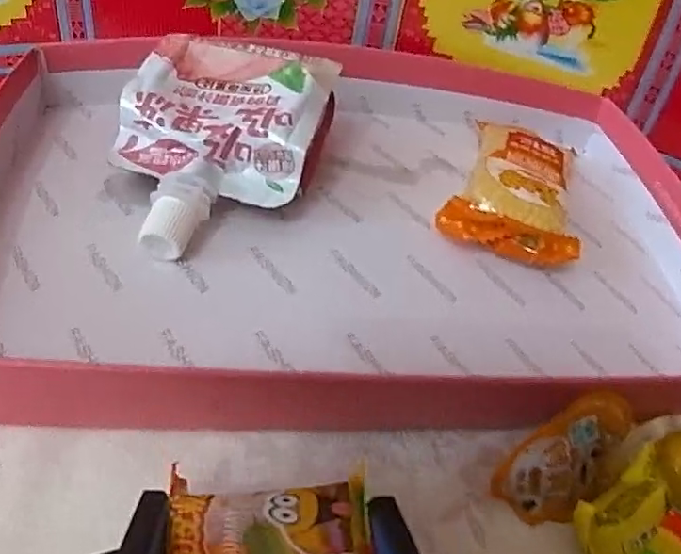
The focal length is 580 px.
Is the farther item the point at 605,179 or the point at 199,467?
the point at 605,179

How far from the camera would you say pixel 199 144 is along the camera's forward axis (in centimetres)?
17.7

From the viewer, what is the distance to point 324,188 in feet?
0.673

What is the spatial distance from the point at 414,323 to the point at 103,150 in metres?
0.132

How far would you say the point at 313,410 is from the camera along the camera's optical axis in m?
0.127

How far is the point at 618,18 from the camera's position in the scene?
22.6 cm

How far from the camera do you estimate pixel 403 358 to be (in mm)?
158

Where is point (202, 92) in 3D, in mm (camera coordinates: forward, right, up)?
(187, -45, 64)

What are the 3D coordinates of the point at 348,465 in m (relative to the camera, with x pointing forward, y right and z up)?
(0.133, 0.003, -0.045)

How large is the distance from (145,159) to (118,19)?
110 millimetres

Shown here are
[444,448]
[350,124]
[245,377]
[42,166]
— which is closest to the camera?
[245,377]

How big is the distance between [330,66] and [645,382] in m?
0.144

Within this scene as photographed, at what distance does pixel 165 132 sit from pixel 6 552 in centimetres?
13.3

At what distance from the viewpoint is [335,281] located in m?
0.174

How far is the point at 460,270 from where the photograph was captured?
188 mm

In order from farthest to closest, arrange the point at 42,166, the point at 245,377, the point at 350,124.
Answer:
the point at 350,124 > the point at 42,166 > the point at 245,377

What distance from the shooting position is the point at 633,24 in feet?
0.746

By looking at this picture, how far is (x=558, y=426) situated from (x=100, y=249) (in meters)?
0.138

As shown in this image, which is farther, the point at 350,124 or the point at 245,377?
the point at 350,124

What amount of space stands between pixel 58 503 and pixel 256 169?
0.114 metres

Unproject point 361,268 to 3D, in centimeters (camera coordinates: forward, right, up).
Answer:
(18.0, 0.6, 0.3)

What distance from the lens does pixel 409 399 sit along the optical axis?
127 millimetres

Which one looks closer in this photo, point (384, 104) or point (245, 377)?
point (245, 377)
